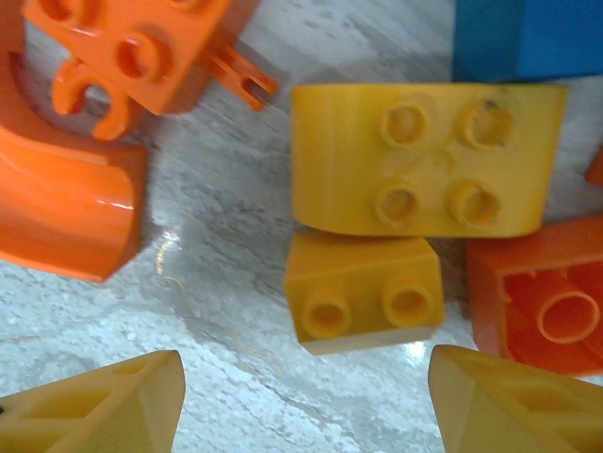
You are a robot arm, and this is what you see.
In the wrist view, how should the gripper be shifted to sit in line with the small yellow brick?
11 mm to the right, 30 mm up
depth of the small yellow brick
73 mm
